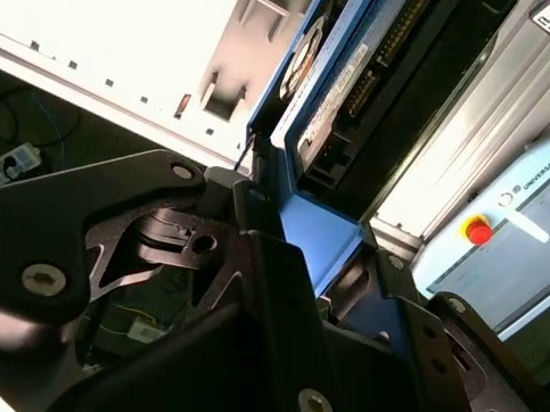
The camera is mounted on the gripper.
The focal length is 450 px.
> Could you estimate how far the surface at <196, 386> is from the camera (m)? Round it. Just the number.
0.07
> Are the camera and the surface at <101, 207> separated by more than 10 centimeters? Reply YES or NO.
NO
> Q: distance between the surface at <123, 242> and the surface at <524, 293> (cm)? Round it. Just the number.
67
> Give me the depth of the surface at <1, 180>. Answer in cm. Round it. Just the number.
138
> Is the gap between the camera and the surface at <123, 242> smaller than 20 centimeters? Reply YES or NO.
YES
